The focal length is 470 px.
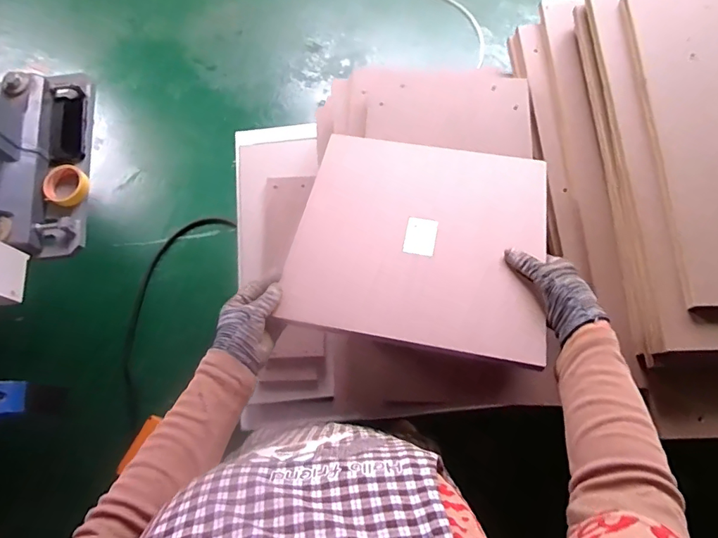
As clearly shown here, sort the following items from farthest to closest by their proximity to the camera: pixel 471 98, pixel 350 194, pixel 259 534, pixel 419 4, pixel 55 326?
pixel 419 4 > pixel 55 326 > pixel 471 98 > pixel 350 194 > pixel 259 534

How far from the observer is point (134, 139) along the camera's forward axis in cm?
183.4

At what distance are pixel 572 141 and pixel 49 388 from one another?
1.870 m

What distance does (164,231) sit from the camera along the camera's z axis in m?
1.813

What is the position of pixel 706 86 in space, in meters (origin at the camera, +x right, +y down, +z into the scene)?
(0.558, -0.293, 0.760)

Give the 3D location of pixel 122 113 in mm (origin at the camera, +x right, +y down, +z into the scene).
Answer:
(-919, -604, 1841)

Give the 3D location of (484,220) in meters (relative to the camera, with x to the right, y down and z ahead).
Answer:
(0.187, -0.073, 0.704)

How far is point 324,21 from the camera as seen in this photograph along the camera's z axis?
2.059 metres

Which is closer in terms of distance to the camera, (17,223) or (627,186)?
(627,186)

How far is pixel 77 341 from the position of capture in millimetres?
1769

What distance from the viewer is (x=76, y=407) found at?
179.6 cm

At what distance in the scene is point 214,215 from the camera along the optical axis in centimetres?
184.3

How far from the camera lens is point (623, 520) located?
367 mm

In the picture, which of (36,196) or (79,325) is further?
(79,325)

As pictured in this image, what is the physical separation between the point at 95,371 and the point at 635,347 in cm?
181.5

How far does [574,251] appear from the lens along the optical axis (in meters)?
0.787

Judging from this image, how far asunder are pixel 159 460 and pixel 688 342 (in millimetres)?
665

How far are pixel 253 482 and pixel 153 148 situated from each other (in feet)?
5.857

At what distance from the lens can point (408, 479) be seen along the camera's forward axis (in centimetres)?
34.9

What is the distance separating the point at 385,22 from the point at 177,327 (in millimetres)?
1538

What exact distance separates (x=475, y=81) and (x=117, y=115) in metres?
1.516

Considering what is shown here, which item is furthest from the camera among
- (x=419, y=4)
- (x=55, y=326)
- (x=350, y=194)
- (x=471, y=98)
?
(x=419, y=4)

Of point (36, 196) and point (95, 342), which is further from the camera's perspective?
point (95, 342)
